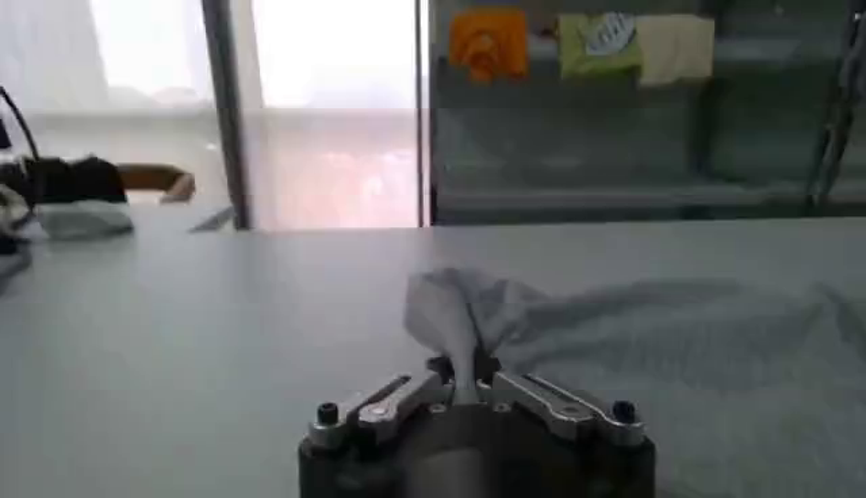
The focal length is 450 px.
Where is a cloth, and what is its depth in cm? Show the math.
Location: (489, 49)
Edge pixels: (449, 46), (527, 43)
Apparent size = √((527 − 449)² + (46 − 43)²) = 78 px
Real size ≈ 18.2 cm
Depth = focal length × real size / apparent size = 450 × 18.2 / 78 = 105.0 cm
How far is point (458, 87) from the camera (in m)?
1.401
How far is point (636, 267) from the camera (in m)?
0.456
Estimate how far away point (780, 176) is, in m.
1.224
